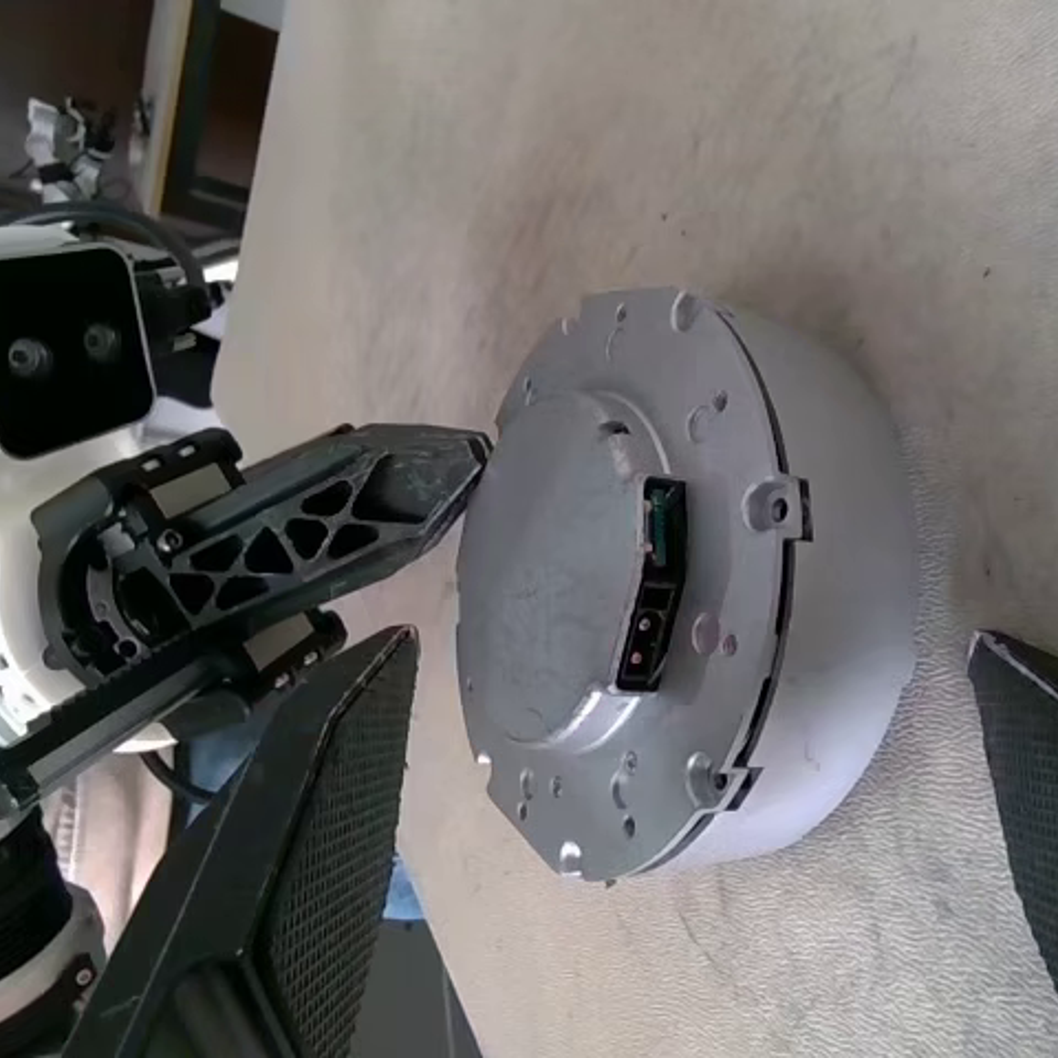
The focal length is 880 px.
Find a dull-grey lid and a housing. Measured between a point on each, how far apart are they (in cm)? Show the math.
Dull-grey lid: pixel (578, 596), depth ≈ 11.9 cm
Housing: pixel (818, 638), depth ≈ 10.3 cm
Difference in the image plane ≈ 2.9 cm
Depth difference = 11.9 - 10.3 = 1.6 cm
Total distance = sqrt(difference in the image plane^2 + depth difference^2) = sqrt(2.9^2 + 1.6^2) = 3.3 cm
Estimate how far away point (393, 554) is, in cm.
15.9
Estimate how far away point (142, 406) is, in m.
0.191
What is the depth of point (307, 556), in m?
0.162
